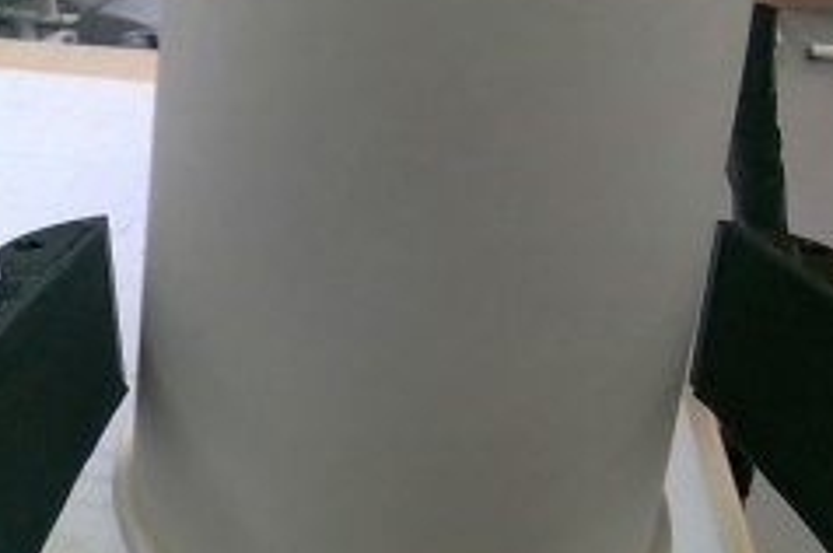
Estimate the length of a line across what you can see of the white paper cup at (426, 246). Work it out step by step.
Physical size ≈ 6.1 cm
Edge pixels: (148, 220), (702, 273)
Size in pixels = √((702 − 148)² + (273 − 220)²) = 557 px
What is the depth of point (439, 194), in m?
0.068
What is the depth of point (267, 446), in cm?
7.9
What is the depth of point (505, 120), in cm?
6.6
